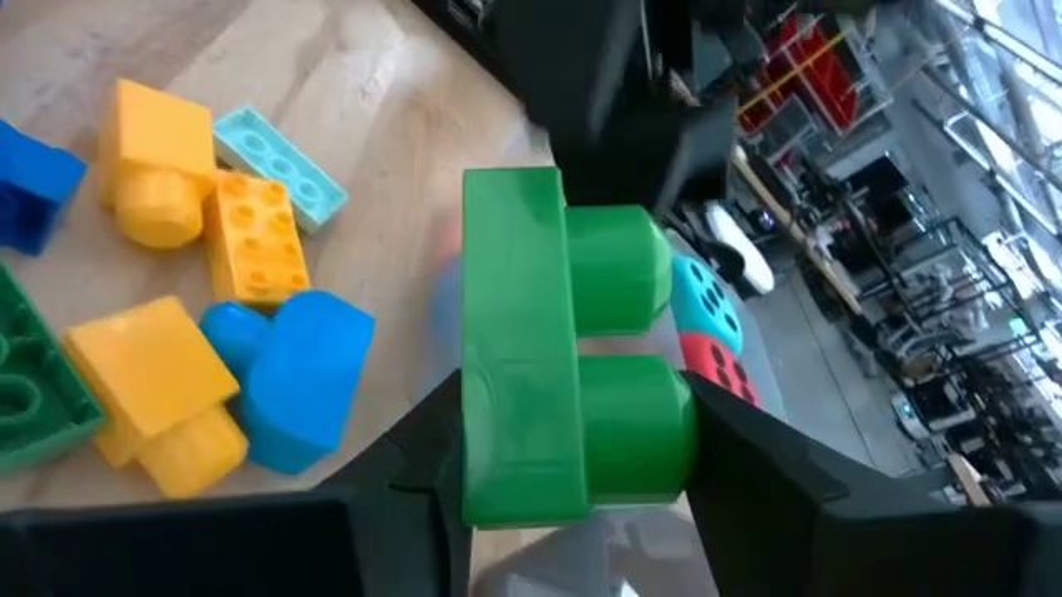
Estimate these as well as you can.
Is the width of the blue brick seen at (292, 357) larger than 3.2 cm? yep
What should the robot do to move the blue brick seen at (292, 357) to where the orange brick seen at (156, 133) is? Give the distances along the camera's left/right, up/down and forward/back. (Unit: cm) left by 5.3 cm / up by 8.2 cm / forward by 0.5 cm
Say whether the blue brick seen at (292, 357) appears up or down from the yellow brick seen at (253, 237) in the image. down
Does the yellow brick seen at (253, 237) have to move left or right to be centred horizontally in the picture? right
